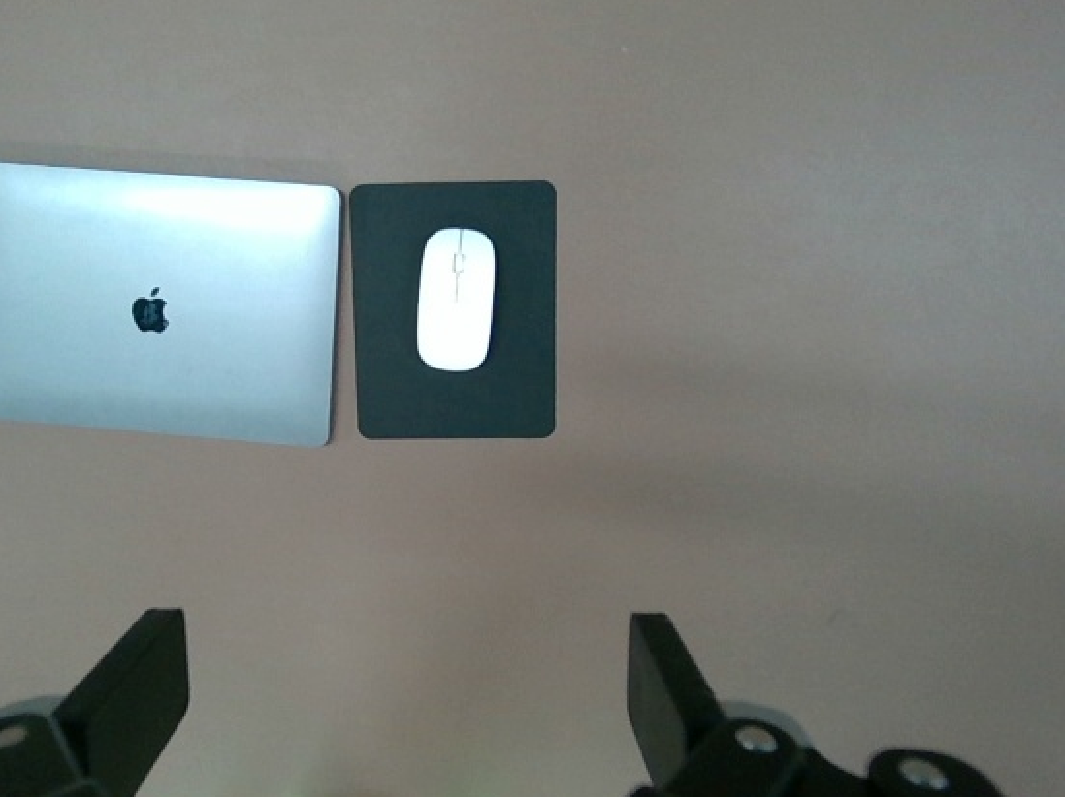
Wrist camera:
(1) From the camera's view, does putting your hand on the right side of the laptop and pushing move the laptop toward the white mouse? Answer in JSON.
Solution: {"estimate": "no"}
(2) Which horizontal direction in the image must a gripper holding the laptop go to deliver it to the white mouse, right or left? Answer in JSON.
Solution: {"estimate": "right"}
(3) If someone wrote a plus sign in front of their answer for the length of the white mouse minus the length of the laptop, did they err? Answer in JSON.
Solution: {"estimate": "yes"}
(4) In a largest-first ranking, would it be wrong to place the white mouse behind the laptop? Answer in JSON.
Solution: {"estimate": "no"}
